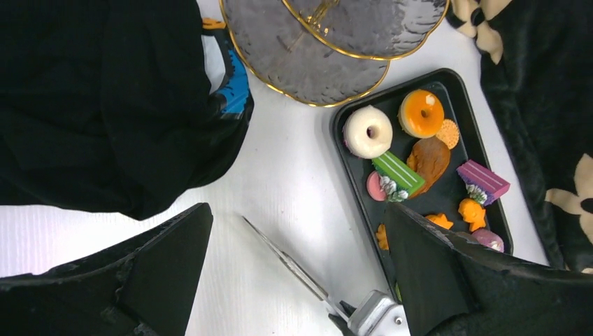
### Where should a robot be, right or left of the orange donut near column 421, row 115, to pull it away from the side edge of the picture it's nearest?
Left

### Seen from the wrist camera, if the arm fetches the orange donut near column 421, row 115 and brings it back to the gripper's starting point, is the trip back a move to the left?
Yes

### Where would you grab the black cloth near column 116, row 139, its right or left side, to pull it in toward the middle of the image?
Right

